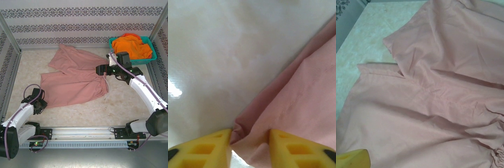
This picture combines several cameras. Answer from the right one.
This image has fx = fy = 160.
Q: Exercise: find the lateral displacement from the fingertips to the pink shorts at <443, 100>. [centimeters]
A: Right: 1.0 cm
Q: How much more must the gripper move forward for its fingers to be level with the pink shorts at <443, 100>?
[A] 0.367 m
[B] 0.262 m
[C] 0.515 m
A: [B] 0.262 m
